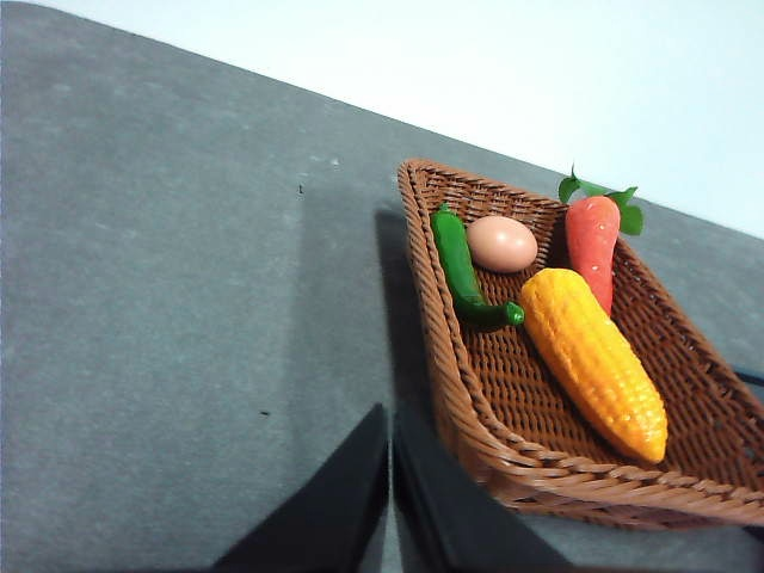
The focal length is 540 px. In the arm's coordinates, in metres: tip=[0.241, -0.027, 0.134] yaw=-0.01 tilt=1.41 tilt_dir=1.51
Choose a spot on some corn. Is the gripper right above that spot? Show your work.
Corn: pixel (593, 359)
Spot straight below the gripper: below the image
Error right in the image ≈ 0.145 m
Error up in the image ≈ 0.160 m
Image right, in the arm's axes = (cos(yaw), sin(yaw)) = (cos(-0.01), sin(-0.01)) = (1.000, -0.010)
Image up, in the arm's axes = (-sin(yaw), cos(yaw)) = (0.010, 1.000)
Move = error right * image right + error up * image up = 0.145 * (1.000, -0.010) + 0.160 * (0.010, 1.000) = (0.147, 0.159) m
New position = tip + move = (0.241, -0.027) + (0.147, 0.159) = (0.388, 0.132) m
Distance to move = sqrt(0.147^2 + 0.159^2) = 0.217 m
Lined up (within 0.02 m)? 0.217 >= 0.02, so no
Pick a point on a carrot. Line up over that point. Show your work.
Carrot: pixel (593, 245)
Spot straight below the gripper: below the image
Error right in the image ≈ 0.177 m
Error up in the image ≈ 0.287 m
Image right, in the arm's axes = (cos(yaw), sin(yaw)) = (cos(-0.01), sin(-0.01)) = (1.000, -0.010)
Image up, in the arm's axes = (-sin(yaw), cos(yaw)) = (0.010, 1.000)
Move = error right * image right + error up * image up = 0.177 * (1.000, -0.010) + 0.287 * (0.010, 1.000) = (0.180, 0.285) m
New position = tip + move = (0.241, -0.027) + (0.180, 0.285) = (0.421, 0.258) m
Distance to move = sqrt(0.180^2 + 0.285^2) = 0.337 m
Lined up already (within 0.02 m)? 0.337 >= 0.02, so no
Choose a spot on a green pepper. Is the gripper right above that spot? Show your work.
Green pepper: pixel (460, 269)
Spot straight below the gripper: below the image
Error right in the image ≈ 0.072 m
Error up in the image ≈ 0.235 m
Image right, in the arm's axes = (cos(yaw), sin(yaw)) = (cos(-0.01), sin(-0.01)) = (1.000, -0.010)
Image up, in the arm's axes = (-sin(yaw), cos(yaw)) = (0.010, 1.000)
Move = error right * image right + error up * image up = 0.072 * (1.000, -0.010) + 0.235 * (0.010, 1.000) = (0.074, 0.234) m
New position = tip + move = (0.241, -0.027) + (0.074, 0.234) = (0.315, 0.207) m
Distance to move = sqrt(0.074^2 + 0.234^2) = 0.245 m
Lined up (within 0.02 m)? 0.245 >= 0.02, so no
